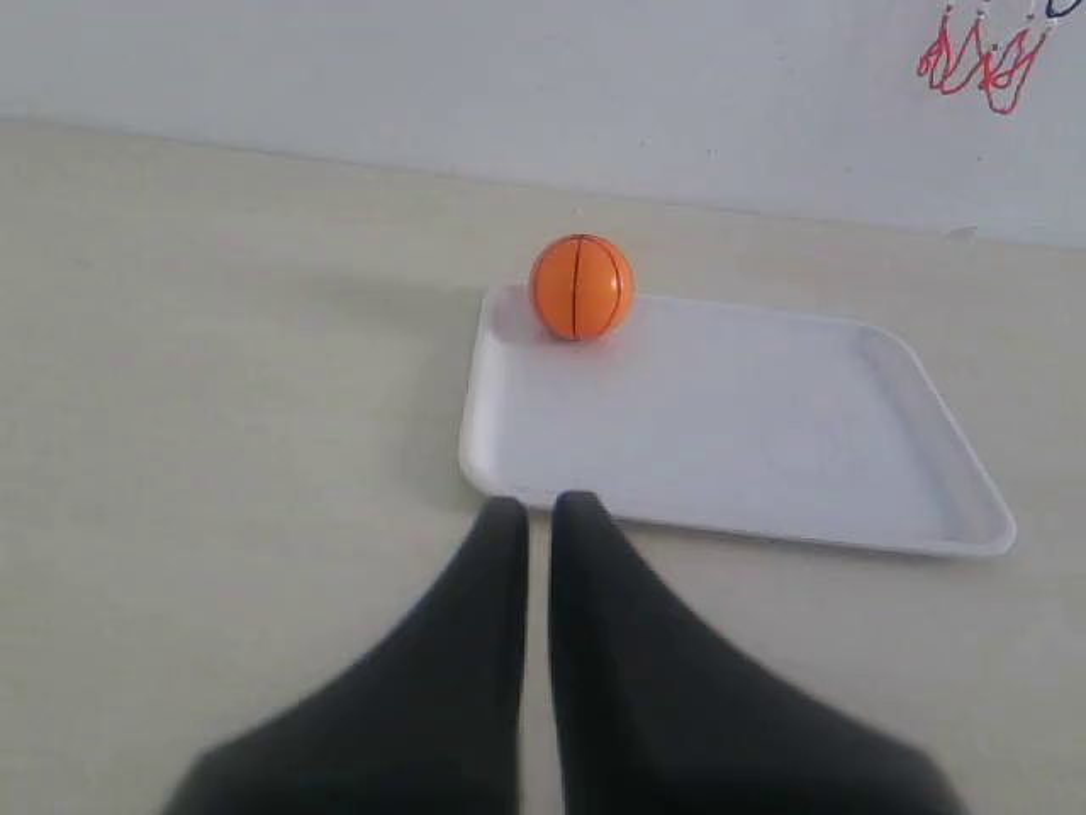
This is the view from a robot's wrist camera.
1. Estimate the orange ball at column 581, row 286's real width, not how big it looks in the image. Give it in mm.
59 millimetres
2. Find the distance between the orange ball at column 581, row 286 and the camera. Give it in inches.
The camera is 17.8 inches from the orange ball at column 581, row 286.
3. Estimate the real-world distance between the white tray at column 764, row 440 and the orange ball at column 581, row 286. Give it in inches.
Somewhere around 5.0 inches.
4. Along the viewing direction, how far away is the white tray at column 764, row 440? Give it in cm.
It's about 43.5 centimetres away.
